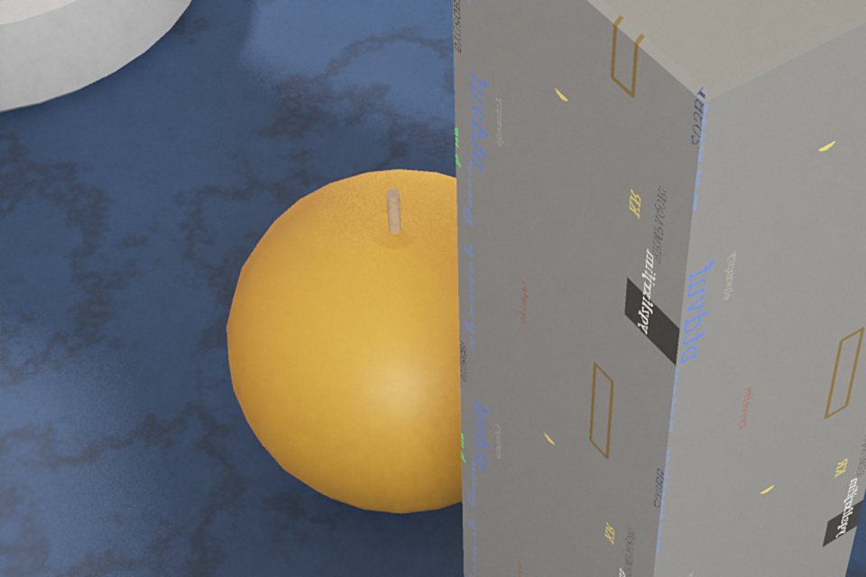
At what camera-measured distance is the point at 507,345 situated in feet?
0.867

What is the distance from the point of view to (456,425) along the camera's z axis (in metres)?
0.378

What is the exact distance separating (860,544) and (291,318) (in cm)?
12.9

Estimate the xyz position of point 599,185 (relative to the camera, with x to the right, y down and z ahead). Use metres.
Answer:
(0.019, -0.012, 0.221)

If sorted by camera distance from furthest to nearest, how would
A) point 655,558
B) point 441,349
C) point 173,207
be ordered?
point 173,207 → point 441,349 → point 655,558

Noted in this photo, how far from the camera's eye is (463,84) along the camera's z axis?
24.0 centimetres

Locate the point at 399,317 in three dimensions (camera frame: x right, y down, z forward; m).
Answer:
(-0.006, 0.006, 0.373)

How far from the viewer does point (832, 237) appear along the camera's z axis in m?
0.226

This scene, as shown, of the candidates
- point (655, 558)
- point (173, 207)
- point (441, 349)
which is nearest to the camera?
point (655, 558)

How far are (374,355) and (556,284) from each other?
134 mm

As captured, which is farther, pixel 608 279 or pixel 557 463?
pixel 557 463

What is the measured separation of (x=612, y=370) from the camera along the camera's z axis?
23.9cm

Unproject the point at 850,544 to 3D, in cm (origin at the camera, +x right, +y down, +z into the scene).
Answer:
(6.1, 3.7, 28.8)

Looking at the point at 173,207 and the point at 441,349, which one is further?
the point at 173,207

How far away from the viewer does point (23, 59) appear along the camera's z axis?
49.1cm

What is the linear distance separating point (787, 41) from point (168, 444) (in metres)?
0.258

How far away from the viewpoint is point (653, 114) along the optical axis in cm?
20.4

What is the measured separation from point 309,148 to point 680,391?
276mm

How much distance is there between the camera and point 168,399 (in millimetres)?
441

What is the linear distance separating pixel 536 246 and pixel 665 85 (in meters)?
0.047

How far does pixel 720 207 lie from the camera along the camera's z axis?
208 mm

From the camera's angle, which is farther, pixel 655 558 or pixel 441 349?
pixel 441 349
